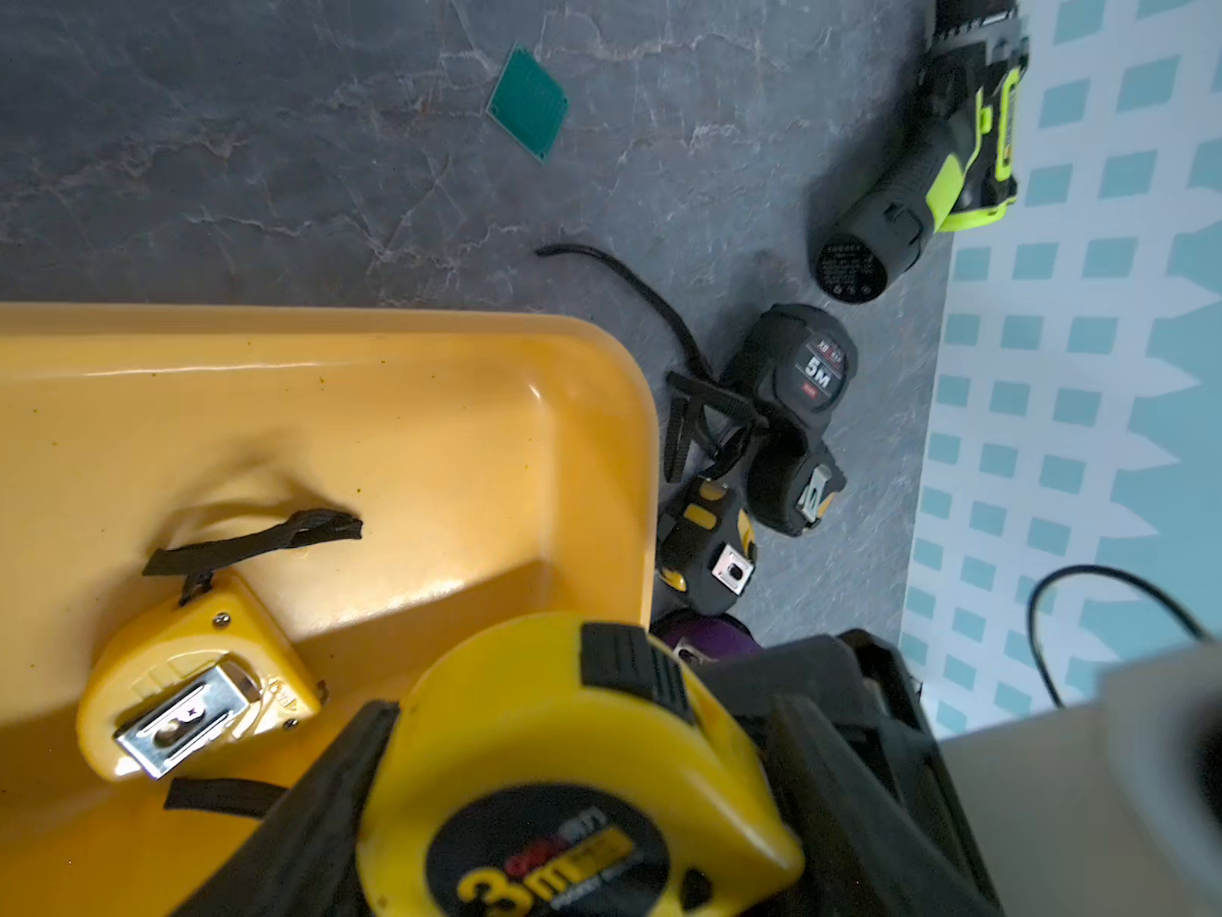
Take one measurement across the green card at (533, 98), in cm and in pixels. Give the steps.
Real span ≈ 3.1 cm
Edge pixels: (505, 130), (553, 78)
Apparent span = √((553 - 505)² + (130 - 78)²) = 71 px
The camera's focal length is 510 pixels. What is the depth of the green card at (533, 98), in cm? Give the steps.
Distance from the camera = focal length × real span / apparent span = 510 × 3.1 / 71 = 22.3 cm
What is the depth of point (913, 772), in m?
0.117
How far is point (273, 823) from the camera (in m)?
0.067
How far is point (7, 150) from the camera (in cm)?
13.5
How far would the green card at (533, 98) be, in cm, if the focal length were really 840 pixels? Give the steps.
Distance from the camera = focal length × real span / apparent span = 840 × 3.1 / 71 = 36.7 cm
